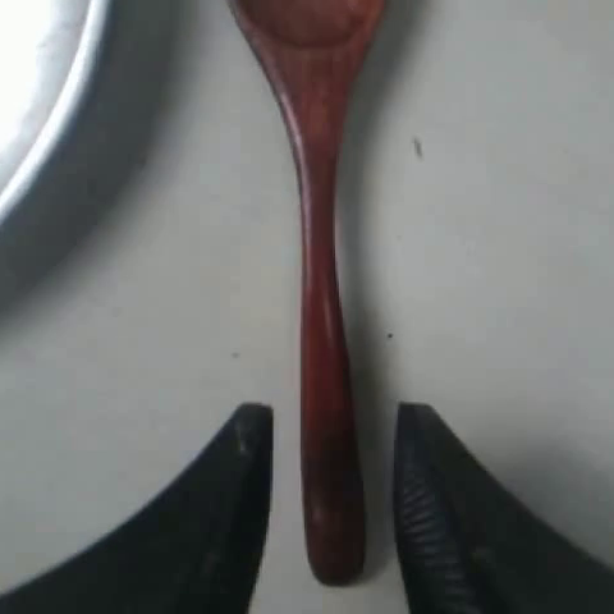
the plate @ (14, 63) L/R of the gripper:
left
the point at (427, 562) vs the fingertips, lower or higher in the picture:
lower
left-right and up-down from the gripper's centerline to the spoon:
1 centimetre to the left; 7 centimetres up
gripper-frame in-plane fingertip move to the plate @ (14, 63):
7 centimetres left / 7 centimetres up
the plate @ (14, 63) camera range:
14 centimetres
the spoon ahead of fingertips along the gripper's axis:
5 centimetres
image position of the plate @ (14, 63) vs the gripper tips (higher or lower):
higher
